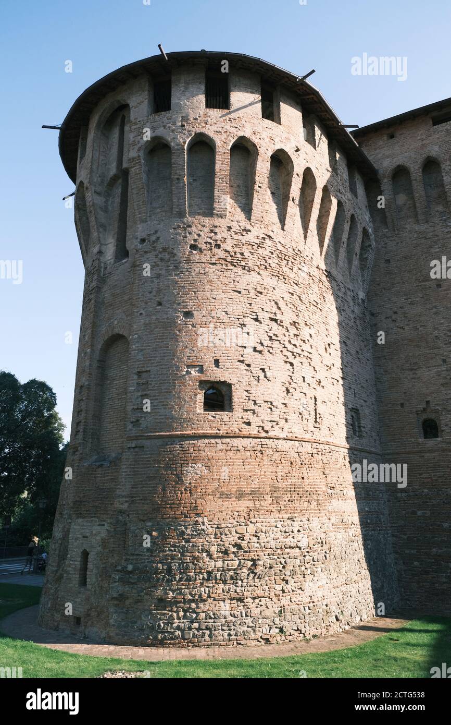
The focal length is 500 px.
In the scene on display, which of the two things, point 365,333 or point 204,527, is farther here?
point 365,333

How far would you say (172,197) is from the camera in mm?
13312

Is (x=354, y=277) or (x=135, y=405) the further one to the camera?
(x=354, y=277)

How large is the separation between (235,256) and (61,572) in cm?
908

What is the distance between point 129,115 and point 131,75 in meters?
1.09

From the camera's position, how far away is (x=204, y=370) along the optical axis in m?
11.9

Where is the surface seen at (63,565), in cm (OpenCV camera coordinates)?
(-404, 504, 1241)

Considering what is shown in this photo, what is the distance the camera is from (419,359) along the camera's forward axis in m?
17.6

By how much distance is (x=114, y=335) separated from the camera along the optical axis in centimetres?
1345

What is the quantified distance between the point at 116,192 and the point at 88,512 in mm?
9189

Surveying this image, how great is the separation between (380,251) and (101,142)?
11.0 m

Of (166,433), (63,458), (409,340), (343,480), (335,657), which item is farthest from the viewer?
(63,458)

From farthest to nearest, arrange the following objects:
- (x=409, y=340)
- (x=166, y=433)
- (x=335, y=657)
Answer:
(x=409, y=340) > (x=166, y=433) > (x=335, y=657)

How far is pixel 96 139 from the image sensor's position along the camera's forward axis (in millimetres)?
15359

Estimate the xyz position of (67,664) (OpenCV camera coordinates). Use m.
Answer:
(-2.75, 5.25, 8.66)

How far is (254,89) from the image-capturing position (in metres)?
14.3

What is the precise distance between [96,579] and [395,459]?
35.2 feet

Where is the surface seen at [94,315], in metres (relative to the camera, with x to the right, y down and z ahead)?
(-3.74, -1.33, 14.21)

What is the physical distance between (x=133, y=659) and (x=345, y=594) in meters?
5.80

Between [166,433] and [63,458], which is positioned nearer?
[166,433]

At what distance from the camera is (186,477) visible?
11.1m

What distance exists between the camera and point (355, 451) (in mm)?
15484

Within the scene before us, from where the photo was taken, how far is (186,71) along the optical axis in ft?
45.9
